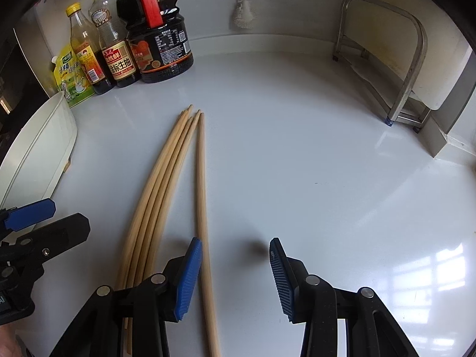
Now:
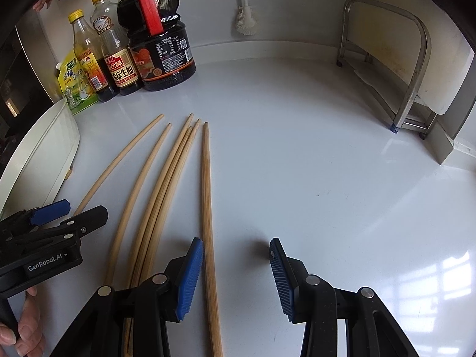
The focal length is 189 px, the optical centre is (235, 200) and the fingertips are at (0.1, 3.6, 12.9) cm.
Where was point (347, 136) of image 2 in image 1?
[343, 129]
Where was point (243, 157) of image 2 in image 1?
[240, 149]
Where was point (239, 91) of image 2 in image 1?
[237, 83]
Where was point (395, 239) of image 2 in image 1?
[388, 232]
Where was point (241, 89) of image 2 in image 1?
[239, 81]
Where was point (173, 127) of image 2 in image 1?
[172, 119]
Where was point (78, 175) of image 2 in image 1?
[76, 168]
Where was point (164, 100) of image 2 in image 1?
[161, 92]
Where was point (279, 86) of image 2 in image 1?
[277, 79]
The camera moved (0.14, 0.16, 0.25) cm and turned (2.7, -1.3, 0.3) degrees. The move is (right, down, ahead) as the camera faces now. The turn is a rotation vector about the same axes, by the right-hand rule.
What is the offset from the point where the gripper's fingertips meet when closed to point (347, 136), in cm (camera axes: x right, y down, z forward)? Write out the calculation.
In image 1: (343, 129)
Lens distortion: too large to triangulate
Depth ≈ 17.0 cm
Right of the camera ≈ 12.2 cm
Down from the camera ≈ -7.0 cm
From the fingertips = (right, down, depth) − fingertips = (12.2, -7.0, 17.0) − (0.1, 3.6, 12.9) = (12.1, -10.6, 4.1) cm
Between the fingers? no
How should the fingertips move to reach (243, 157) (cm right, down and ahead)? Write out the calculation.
In image 1: (240, 149)
Lens distortion: small
Without the rotation = (240, 149) rotated by (-2.7, 1.3, -0.3) degrees = (244, 158)
Shift in x = 244 − 243 = 1 px, too small to triangulate
Depth ≈ 16.7 cm
Right of the camera = (x − centre x) × depth / focal length = (243 − 235) × 16.7 / 189 = 0.7 cm
Down from the camera = (y − centre y) × depth / focal length = (157 − 200) × 16.7 / 189 = -3.8 cm
From the fingertips = (right, down, depth) − fingertips = (0.7, -3.8, 16.7) − (0.1, 3.6, 12.9) = (0.6, -7.4, 3.8) cm
Between the fingers? no
